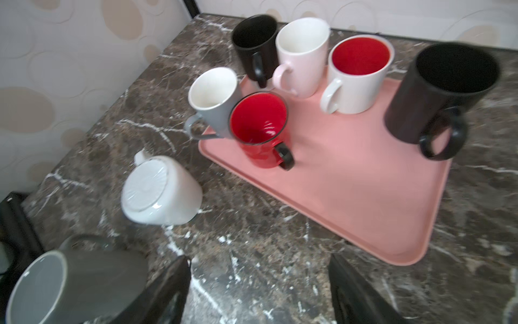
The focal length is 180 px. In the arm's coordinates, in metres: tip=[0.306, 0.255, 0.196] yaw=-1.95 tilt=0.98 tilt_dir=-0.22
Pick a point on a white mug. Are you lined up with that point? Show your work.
White mug: at (159, 190)
Spot straight below the gripper: (289, 266)
Offset right in the picture ≈ -0.160 m
Offset up in the picture ≈ 0.082 m
Picture right, in the arm's axes = (cos(yaw), sin(yaw)) = (cos(-1.95), sin(-1.95)) = (-0.370, -0.929)
Picture up, in the arm's axes = (-sin(yaw), cos(yaw)) = (0.929, -0.370)
Move = offset right × picture right + offset up × picture up = -0.160 × (-0.370, -0.929) + 0.082 × (0.929, -0.370) = (0.135, 0.118) m
Goal = tip + move = (0.306, 0.255) + (0.135, 0.118) = (0.441, 0.373) m
Distance to move = √(0.135² + 0.118²) = 0.179 m
Lined up (within 0.02 m)? 0.179 ≥ 0.02, so no
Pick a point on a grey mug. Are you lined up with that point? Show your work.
Grey mug: at (55, 283)
Spot straight below the gripper: (289, 266)
Offset right in the picture ≈ -0.247 m
Offset up in the picture ≈ -0.019 m
Picture right, in the arm's axes = (cos(yaw), sin(yaw)) = (cos(-1.95), sin(-1.95)) = (-0.370, -0.929)
Picture up, in the arm's axes = (-sin(yaw), cos(yaw)) = (0.929, -0.370)
Move = offset right × picture right + offset up × picture up = -0.247 × (-0.370, -0.929) + (-0.019) × (0.929, -0.370) = (0.074, 0.236) m
Goal = tip + move = (0.306, 0.255) + (0.074, 0.236) = (0.380, 0.491) m
Distance to move = √(0.074² + 0.236²) = 0.247 m
Lined up (within 0.02 m)? 0.247 ≥ 0.02, so no
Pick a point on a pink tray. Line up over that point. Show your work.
Pink tray: at (350, 182)
Spot straight below the gripper: (289, 266)
Offset right in the picture ≈ 0.099 m
Offset up in the picture ≈ 0.104 m
Picture right, in the arm's axes = (cos(yaw), sin(yaw)) = (cos(-1.95), sin(-1.95)) = (-0.370, -0.929)
Picture up, in the arm's axes = (-sin(yaw), cos(yaw)) = (0.929, -0.370)
Move = offset right × picture right + offset up × picture up = 0.099 × (-0.370, -0.929) + 0.104 × (0.929, -0.370) = (0.060, -0.130) m
Goal = tip + move = (0.306, 0.255) + (0.060, -0.130) = (0.366, 0.125) m
Distance to move = √(0.060² + (-0.130)²) = 0.143 m
Lined up to begin with (within 0.02 m)? 0.143 ≥ 0.02, so no
